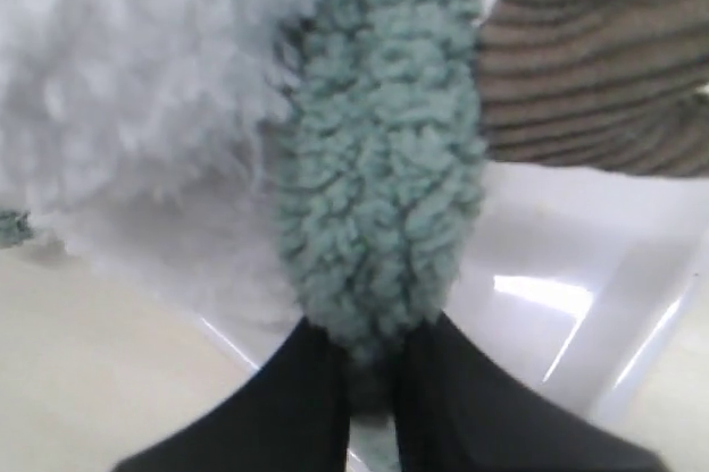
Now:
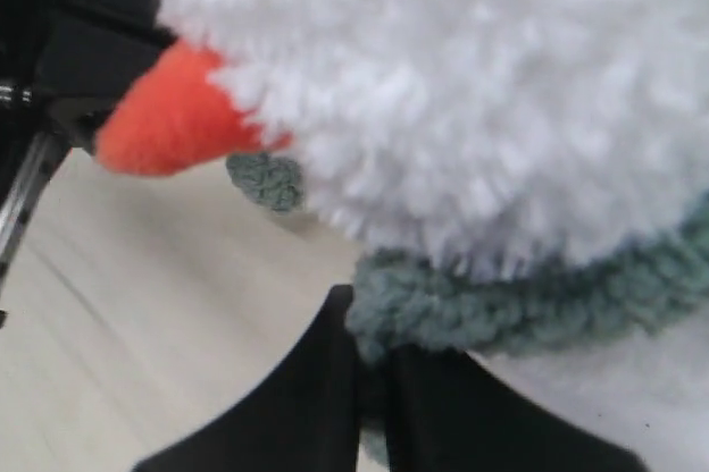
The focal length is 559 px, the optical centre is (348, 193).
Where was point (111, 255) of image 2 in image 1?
out of view
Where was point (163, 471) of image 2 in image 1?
on the gripper
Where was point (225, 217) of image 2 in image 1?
out of view
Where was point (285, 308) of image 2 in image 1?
[38, 328]
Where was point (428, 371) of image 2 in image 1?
on the gripper
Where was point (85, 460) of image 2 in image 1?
out of view
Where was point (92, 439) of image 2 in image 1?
out of view
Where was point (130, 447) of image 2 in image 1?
out of view
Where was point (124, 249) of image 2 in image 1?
out of view
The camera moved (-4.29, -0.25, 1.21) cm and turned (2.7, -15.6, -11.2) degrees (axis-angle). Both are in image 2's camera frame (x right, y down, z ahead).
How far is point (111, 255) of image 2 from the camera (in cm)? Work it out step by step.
Match in image 1: out of view, so can't triangulate
Depth by eye ≈ 30.6 cm
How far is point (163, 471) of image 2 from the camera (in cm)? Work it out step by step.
Match in image 1: it moves with the camera, so can't triangulate
Depth by eye ≈ 5.4 cm
